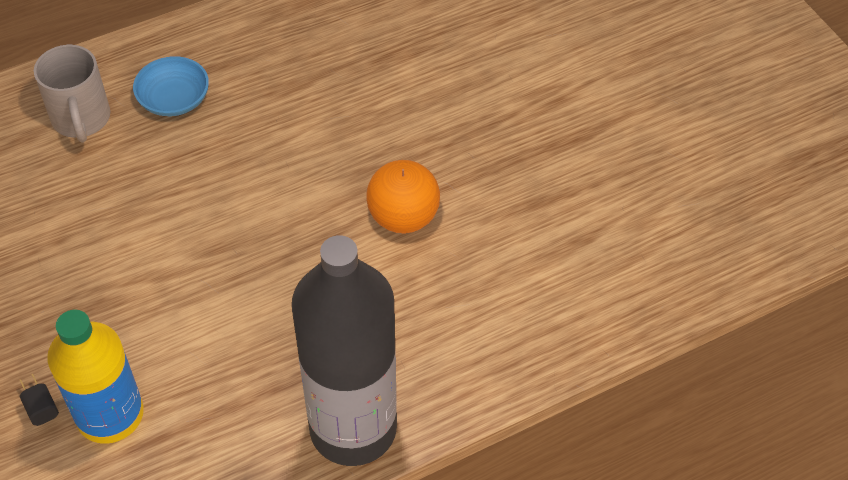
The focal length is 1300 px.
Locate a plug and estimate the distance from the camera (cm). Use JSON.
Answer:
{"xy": [38, 403], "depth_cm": 128.2}

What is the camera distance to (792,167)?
1.49m

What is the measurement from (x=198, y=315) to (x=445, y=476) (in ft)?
2.60

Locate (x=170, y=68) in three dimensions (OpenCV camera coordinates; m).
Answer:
(-0.304, -0.206, 1.554)

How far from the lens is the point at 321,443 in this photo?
4.124 feet

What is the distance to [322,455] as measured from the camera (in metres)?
1.28

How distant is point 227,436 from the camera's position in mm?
1291

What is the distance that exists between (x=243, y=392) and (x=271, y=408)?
35 millimetres

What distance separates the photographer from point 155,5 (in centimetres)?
264.2

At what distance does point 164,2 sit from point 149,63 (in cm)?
115.6

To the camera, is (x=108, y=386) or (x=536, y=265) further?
(x=536, y=265)

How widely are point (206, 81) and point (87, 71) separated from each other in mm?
137

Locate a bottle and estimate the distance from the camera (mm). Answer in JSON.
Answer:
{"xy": [94, 378], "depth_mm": 1187}

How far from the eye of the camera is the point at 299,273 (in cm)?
140.3

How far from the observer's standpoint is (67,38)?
258.8cm

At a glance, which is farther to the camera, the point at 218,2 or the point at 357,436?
the point at 218,2

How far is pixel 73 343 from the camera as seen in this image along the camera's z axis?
3.815ft

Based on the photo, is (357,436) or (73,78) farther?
(73,78)

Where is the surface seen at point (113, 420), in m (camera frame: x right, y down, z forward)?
(-0.300, 0.175, 1.254)
